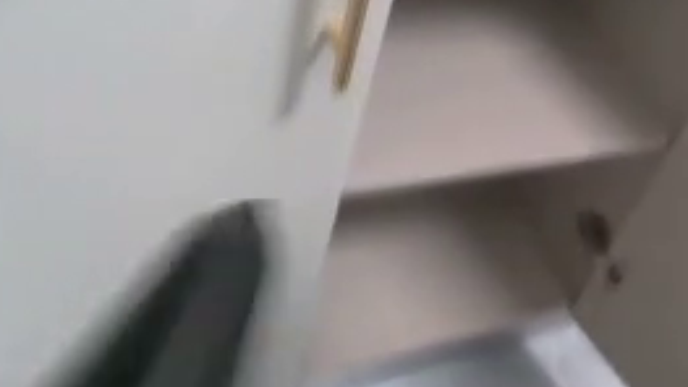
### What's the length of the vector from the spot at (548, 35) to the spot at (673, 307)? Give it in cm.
32.9 centimetres.

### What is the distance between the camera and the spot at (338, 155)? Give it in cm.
63.8 centimetres.

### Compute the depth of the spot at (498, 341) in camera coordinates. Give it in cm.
109.1 centimetres.

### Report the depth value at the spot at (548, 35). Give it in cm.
93.2 centimetres.

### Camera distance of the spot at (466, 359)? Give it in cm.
106.9 centimetres.

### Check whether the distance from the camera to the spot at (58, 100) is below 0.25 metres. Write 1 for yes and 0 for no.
0

